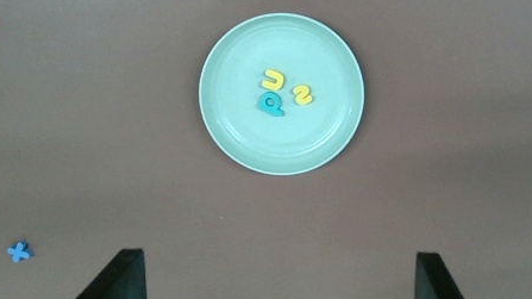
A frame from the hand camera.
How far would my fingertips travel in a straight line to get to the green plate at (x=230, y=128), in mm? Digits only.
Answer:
423
